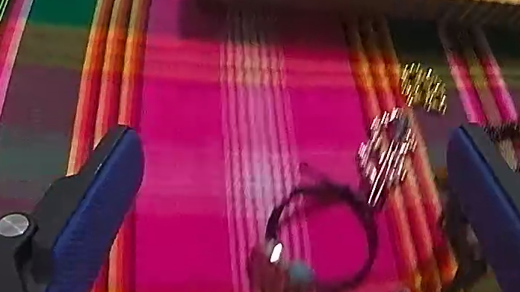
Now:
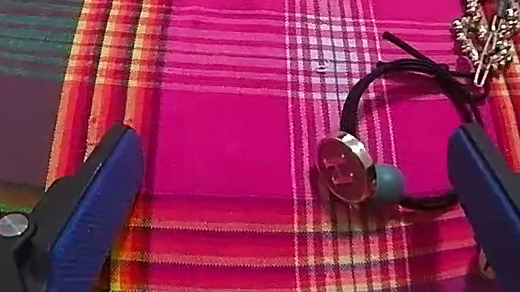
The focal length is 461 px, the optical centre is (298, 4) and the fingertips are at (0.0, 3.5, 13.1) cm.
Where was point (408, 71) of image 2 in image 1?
[319, 192]
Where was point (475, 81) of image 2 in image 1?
[370, 199]
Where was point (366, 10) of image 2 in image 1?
[288, 144]
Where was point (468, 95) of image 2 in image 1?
[367, 208]
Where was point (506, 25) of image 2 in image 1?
[403, 147]
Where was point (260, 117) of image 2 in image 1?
[207, 231]
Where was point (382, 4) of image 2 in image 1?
[301, 137]
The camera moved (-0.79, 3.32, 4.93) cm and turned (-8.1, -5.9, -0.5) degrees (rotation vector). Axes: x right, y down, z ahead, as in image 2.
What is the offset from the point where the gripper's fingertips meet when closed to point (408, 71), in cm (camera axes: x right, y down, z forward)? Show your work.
In image 1: (319, 192)
Lens distortion: too large to triangulate
Depth ≈ 15.2 cm
Right of the camera = (x - centre x) * depth / focal length = (408 - 298) * 15.2 / 461 = 3.6 cm
Down from the camera = (y - centre y) * depth / focal length = (71 - 4) * 15.2 / 461 = 2.2 cm
From the fingertips = (right, down, depth) - fingertips = (3.6, 2.2, 15.2) - (0.0, 3.5, 13.1) = (3.6, -1.3, 2.1) cm
Between the fingers? no
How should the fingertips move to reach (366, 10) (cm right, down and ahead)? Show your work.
In image 1: (288, 144)
Lens distortion: too large to triangulate
Depth ≈ 16.6 cm
Right of the camera = (x - centre x) * depth / focal length = (366 - 298) * 16.6 / 461 = 2.4 cm
Down from the camera = (y - centre y) * depth / focal length = (10 - 4) * 16.6 / 461 = 0.2 cm
From the fingertips = (right, down, depth) - fingertips = (2.4, 0.2, 16.6) - (0.0, 3.5, 13.1) = (2.4, -3.3, 3.5) cm
Between the fingers? no
